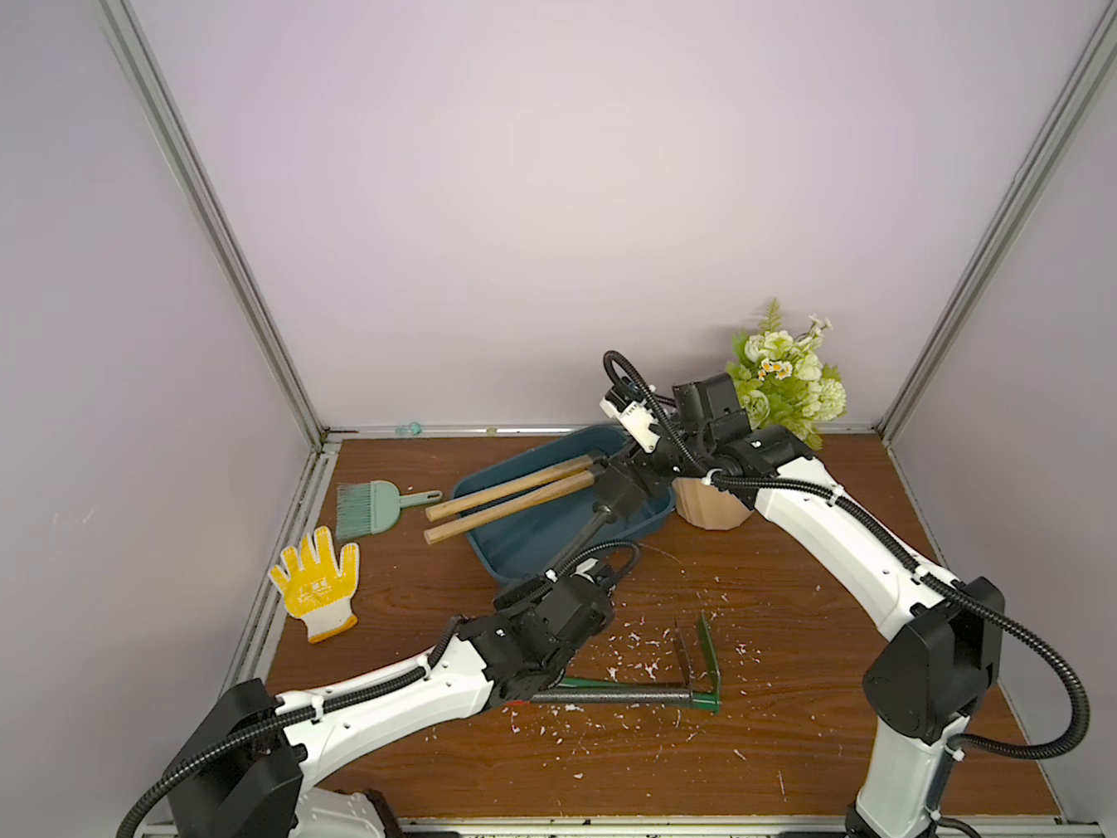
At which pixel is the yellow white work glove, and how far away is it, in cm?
(319, 591), 100.4 cm
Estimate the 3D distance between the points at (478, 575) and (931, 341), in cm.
90.1
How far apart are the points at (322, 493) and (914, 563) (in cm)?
100.5
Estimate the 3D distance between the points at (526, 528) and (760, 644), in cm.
45.2
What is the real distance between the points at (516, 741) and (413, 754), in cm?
14.4
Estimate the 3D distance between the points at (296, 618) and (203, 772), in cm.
56.3
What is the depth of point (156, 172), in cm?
83.6
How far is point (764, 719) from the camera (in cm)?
86.8
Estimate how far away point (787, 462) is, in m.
0.592
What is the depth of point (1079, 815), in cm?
80.1
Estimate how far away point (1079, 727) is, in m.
0.425
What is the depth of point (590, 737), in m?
0.849
